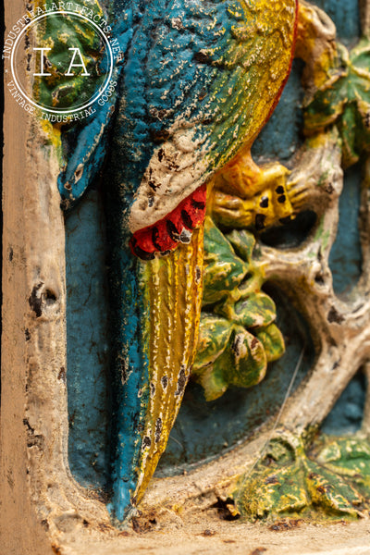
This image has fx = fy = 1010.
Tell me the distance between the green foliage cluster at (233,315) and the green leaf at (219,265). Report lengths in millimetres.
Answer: Just about 12 mm.
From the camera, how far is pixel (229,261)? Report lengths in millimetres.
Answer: 221 mm, roughly.
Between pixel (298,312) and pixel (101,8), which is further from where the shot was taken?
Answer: Pixel (298,312) sits farther back.
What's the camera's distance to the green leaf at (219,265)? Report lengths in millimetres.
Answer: The green leaf at (219,265) sits about 219 mm away.
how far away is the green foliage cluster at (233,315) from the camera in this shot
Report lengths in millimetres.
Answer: I'd say 223 mm.
